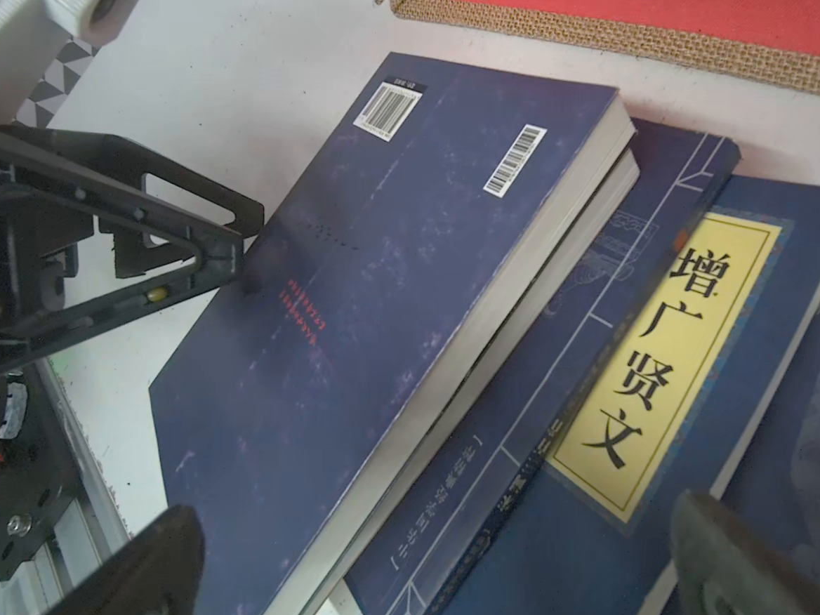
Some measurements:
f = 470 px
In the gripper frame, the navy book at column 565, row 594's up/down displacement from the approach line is 49 millimetres down.
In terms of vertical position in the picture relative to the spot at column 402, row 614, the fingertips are further up.
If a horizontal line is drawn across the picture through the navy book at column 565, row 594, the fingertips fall above it.
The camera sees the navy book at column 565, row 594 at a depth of 131 millimetres.
